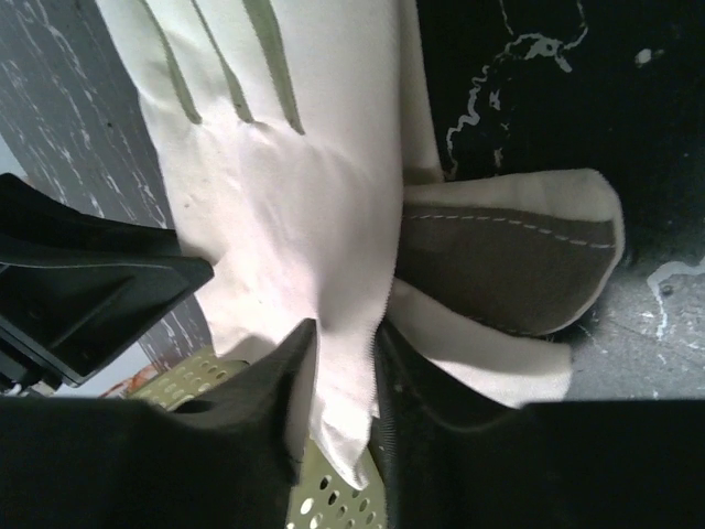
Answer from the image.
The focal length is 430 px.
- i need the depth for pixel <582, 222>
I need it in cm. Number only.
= 10.0
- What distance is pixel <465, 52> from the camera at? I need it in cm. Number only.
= 10.5
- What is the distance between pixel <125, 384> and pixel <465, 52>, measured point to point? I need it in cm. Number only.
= 82.3
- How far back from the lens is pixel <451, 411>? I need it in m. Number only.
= 0.070
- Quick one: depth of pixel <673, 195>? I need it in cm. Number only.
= 9.2
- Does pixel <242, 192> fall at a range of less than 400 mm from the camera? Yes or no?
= yes
